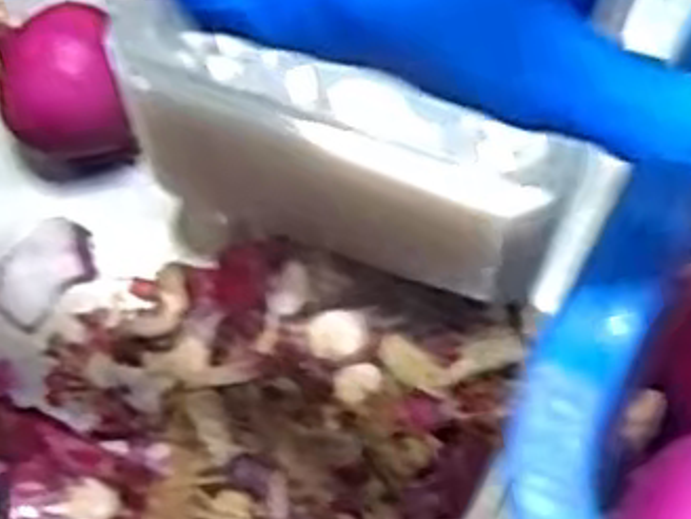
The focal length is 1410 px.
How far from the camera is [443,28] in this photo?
0.284 meters

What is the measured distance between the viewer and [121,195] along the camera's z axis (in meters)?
0.665

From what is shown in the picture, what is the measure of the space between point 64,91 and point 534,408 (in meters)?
0.349

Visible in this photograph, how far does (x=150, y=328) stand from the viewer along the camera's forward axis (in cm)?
63.3

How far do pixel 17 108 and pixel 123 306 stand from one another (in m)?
0.099

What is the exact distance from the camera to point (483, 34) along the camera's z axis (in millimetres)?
281

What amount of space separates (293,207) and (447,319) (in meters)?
0.094

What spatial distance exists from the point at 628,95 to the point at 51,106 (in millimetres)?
388

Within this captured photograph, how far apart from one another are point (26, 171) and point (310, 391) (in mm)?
181

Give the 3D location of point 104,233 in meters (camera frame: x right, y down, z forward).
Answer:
(-0.112, -0.012, 0.663)

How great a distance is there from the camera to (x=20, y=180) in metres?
0.669

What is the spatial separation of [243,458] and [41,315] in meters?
0.130

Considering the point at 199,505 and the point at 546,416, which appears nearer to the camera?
the point at 546,416

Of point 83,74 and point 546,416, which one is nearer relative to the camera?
point 546,416

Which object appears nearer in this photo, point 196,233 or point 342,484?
point 342,484

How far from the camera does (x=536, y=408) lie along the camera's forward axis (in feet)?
1.089

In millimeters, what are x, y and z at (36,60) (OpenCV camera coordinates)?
(-133, -86, 615)

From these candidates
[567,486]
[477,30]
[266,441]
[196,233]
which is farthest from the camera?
[196,233]

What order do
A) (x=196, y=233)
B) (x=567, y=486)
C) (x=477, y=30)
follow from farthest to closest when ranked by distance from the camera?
(x=196, y=233)
(x=567, y=486)
(x=477, y=30)

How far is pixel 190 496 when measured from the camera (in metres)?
0.585

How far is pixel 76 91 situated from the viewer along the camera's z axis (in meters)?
0.618

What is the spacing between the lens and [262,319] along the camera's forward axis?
1.973ft

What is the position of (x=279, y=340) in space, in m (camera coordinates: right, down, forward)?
(-0.028, 0.035, 0.608)
